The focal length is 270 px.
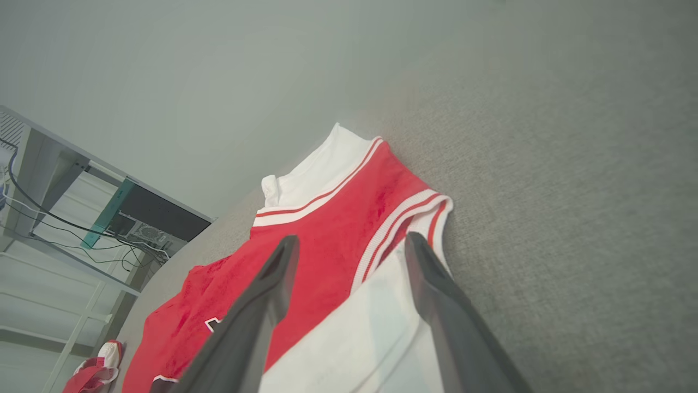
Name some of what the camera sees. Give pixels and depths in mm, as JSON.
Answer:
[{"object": "jersey", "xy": [338, 228], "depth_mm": 185}]

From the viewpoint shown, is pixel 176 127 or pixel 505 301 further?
pixel 176 127

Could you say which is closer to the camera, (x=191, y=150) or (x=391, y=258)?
(x=391, y=258)

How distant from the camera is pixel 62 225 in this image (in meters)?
1.625

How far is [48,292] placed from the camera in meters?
1.577

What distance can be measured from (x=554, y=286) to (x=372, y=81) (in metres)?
0.577

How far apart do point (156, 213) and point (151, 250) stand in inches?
7.13

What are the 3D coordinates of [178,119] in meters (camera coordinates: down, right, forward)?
(-0.245, -0.418, 0.651)

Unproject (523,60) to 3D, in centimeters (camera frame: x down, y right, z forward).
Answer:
(-10.6, 11.6, 17.5)

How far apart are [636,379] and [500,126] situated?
0.129 m

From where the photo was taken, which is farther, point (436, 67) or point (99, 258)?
point (99, 258)

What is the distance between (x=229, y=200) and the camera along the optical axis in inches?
34.56

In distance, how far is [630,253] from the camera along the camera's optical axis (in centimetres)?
9.2

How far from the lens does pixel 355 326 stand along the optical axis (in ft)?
0.395

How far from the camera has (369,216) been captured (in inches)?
6.78

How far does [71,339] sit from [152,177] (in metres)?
1.618

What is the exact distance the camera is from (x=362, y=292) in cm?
12.9

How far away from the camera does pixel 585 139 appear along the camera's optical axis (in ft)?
0.397
